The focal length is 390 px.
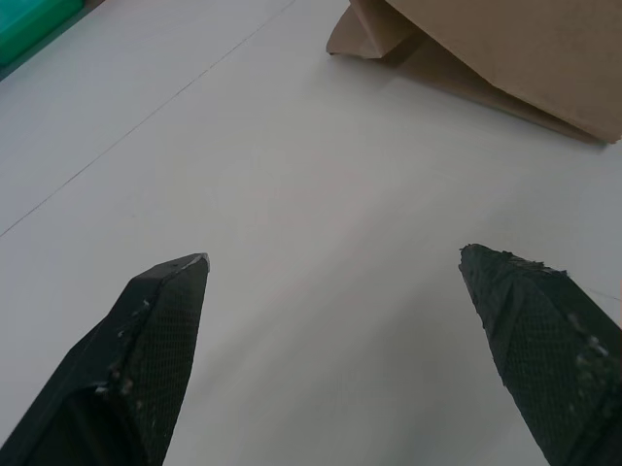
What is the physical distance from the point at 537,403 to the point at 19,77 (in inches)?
18.60

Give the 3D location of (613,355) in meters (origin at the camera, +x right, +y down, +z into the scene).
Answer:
(0.046, 0.018, 0.057)

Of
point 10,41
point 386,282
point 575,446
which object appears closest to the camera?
point 575,446

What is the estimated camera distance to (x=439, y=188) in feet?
0.59

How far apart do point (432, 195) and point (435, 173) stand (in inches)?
0.50

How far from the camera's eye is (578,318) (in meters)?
0.06

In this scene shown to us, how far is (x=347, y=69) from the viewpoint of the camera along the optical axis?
23.1cm

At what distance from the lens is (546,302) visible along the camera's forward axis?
68 millimetres

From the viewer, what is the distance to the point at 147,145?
0.848 ft

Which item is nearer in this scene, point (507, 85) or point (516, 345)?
point (516, 345)

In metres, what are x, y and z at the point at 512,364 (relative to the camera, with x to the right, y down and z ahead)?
(0.042, 0.027, 0.079)

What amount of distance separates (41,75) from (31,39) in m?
0.04

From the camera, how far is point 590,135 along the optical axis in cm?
16.6

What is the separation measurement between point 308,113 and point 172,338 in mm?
179

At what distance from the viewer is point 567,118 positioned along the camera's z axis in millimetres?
171

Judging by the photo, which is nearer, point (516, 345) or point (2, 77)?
point (516, 345)

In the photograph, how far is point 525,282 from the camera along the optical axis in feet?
0.24

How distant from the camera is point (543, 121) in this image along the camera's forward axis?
17.9 centimetres

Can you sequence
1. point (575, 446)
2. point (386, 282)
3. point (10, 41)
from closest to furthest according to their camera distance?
point (575, 446)
point (386, 282)
point (10, 41)

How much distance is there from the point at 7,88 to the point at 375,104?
1.192 feet

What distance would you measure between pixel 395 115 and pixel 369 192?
50mm

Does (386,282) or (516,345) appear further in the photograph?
(386,282)

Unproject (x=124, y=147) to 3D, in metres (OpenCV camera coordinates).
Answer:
(-0.129, -0.061, 0.265)
